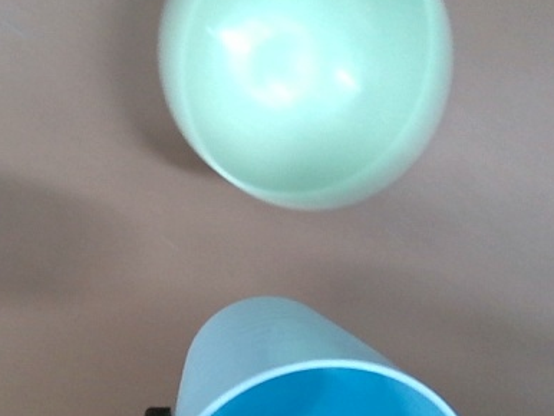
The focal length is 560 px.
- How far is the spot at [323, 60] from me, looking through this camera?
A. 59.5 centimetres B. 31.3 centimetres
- B
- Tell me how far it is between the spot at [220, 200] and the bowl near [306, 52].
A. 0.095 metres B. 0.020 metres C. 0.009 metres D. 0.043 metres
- A
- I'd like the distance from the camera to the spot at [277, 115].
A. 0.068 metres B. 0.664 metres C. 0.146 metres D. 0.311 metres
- D
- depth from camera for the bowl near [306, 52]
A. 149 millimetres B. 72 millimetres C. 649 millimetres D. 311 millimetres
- D
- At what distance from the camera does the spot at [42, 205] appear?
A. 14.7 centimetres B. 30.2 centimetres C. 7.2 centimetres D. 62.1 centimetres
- B
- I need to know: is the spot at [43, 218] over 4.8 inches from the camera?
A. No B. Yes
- B
